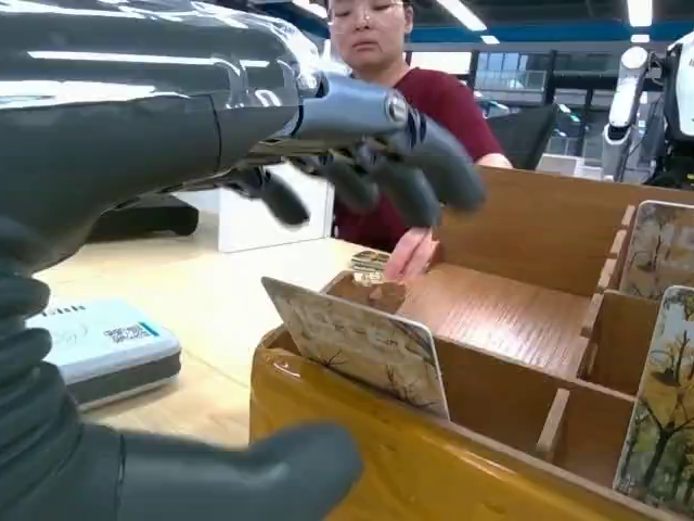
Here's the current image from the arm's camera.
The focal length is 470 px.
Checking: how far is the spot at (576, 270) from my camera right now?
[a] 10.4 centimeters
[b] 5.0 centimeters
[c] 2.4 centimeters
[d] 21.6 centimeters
[d] 21.6 centimeters
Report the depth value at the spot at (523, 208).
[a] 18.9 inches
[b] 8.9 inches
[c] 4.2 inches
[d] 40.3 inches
[b] 8.9 inches
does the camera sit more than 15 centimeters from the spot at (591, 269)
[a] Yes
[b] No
[a] Yes
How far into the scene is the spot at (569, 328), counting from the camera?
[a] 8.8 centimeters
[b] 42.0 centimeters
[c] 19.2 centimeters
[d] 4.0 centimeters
[c] 19.2 centimeters
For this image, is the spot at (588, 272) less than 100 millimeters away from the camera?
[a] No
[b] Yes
[a] No
